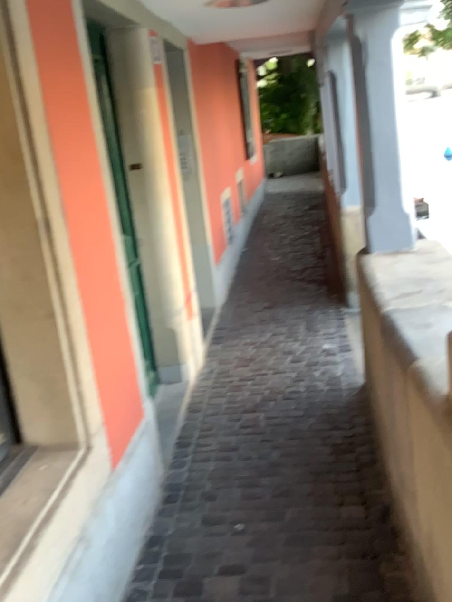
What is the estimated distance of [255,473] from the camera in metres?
3.16

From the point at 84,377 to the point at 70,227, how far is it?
0.47 metres

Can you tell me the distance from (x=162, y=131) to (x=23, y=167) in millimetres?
2356

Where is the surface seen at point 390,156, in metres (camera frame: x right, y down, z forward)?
(0.76, -0.67, 3.55)

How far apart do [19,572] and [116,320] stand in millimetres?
1193

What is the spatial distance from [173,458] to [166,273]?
1.22m

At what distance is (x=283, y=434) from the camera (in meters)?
3.52

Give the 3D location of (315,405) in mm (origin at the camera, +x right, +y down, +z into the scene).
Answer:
(459, 536, 3844)

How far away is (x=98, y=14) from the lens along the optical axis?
355 cm

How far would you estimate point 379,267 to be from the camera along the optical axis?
3.32 metres

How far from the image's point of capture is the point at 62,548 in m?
1.98

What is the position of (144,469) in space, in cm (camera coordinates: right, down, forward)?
(-32, 66, 293)

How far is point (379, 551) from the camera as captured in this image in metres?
2.50

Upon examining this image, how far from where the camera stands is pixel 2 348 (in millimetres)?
2234

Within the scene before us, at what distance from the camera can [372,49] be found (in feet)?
11.3

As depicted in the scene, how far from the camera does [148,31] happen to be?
14.2 feet
